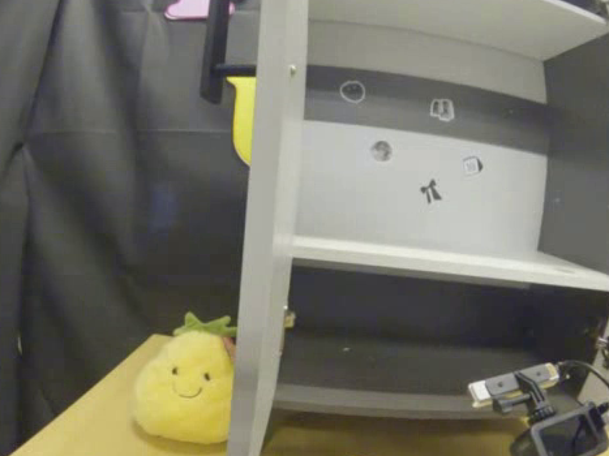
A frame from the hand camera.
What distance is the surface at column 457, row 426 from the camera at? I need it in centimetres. 60.0 cm
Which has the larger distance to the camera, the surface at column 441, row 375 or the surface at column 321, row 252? The surface at column 441, row 375
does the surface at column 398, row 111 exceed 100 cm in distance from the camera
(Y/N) N
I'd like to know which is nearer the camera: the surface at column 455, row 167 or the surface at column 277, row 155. The surface at column 277, row 155
